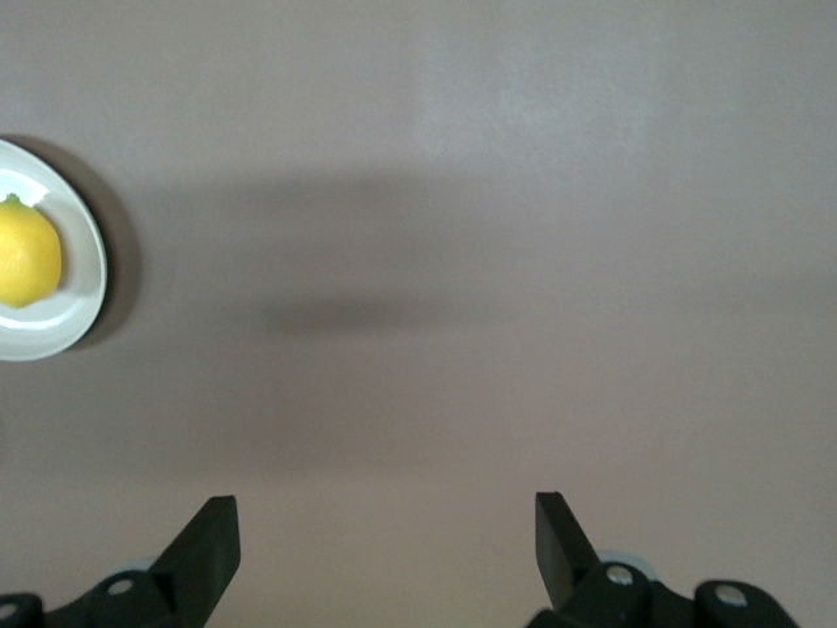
Give the vertical distance between the gripper's pointing direction and the lemon in the hand-mounted camera view. Use millimetres. Answer: Up by 88 millimeters
How far ahead of the fingertips, along the approach axis, is the lemon, in millimetres? Answer: 262 millimeters
For alignment with the lemon, is a left correction of the hand required? Answer: Yes
